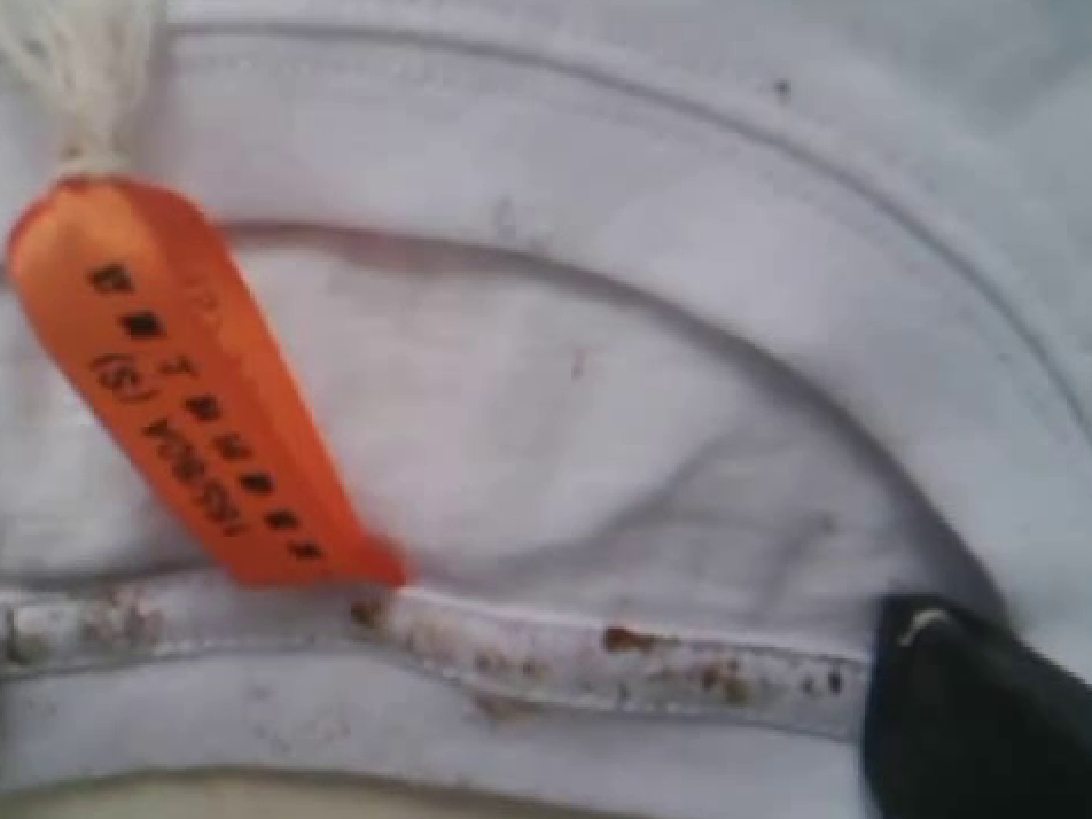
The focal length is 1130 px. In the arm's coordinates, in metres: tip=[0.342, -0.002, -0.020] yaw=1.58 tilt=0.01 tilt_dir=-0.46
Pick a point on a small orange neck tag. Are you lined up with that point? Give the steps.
Small orange neck tag: at (196, 414)
Spot straight below the gripper: (436, 677)
Offset right in the image ≈ -0.023 m
Offset up in the image ≈ 0.033 m
Image right, in the arm's axes = (cos(yaw), sin(yaw)) = (cos(1.58), sin(1.58)) = (-0.009, 1.000)
Image up, in the arm's axes = (-sin(yaw), cos(yaw)) = (-1.000, -0.009)
Move = offset right * image right + offset up * image up = -0.023 * (-0.009, 1.000) + 0.033 * (-1.000, -0.009) = (-0.033, -0.023) m
Target = tip + move = (0.342, -0.002) + (-0.033, -0.023) = (0.309, -0.025) m
Distance to move = sqrt((-0.033)^2 + (-0.023)^2) = 0.040 m
Lined up (within 0.02 m)? 0.040 >= 0.02, so no
